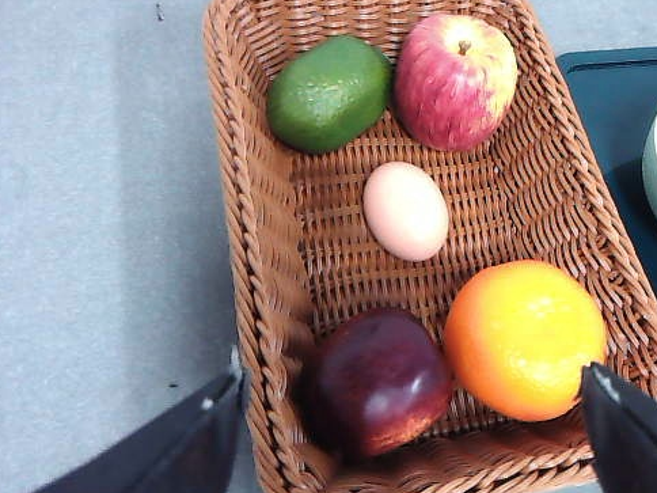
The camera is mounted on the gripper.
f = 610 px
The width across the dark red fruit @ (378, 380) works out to 0.07 metres.
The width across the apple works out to 0.07 metres.
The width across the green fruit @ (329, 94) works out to 0.05 metres.
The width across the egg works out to 0.04 metres.
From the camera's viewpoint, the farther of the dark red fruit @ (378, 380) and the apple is the apple.
